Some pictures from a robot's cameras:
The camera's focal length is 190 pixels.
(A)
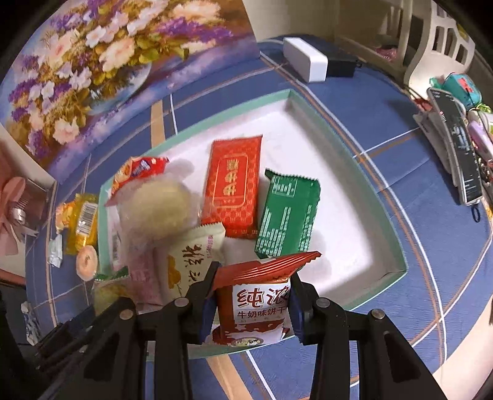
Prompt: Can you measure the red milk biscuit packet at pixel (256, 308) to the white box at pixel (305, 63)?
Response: About 0.309 m, straight-line.

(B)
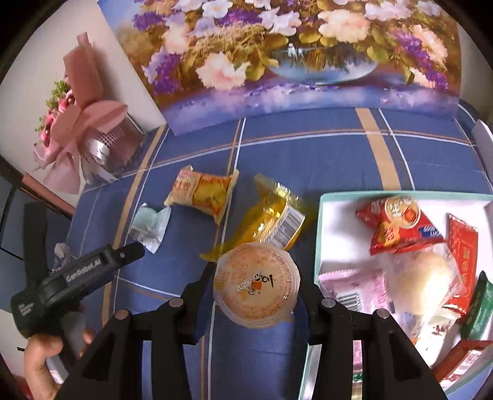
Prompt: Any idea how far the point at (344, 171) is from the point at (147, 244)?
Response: Best guess: 0.276 m.

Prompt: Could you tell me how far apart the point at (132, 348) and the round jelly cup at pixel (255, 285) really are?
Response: Around 0.070 m, point to point.

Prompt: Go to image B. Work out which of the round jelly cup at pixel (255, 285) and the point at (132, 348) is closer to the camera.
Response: The point at (132, 348) is closest.

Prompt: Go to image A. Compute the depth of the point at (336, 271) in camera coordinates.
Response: About 0.150 m.

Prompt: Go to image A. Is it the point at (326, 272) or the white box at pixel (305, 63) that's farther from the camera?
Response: The white box at pixel (305, 63) is deeper.

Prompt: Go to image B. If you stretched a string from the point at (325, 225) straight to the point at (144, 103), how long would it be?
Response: Around 0.471 m, point to point.

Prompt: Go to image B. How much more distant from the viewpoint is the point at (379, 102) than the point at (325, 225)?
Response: It's 0.030 m farther away.

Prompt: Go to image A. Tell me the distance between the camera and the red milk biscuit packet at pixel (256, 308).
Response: Looks like 0.090 m.

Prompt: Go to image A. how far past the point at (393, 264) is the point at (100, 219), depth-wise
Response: Just about 0.065 m.

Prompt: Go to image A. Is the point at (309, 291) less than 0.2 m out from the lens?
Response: Yes

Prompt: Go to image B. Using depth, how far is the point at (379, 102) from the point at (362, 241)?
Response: 0.239 m or so.

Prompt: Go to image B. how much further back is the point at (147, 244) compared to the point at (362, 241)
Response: 0.070 m more distance.

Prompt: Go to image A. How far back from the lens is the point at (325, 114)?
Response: The point at (325, 114) sits about 0.204 m away.

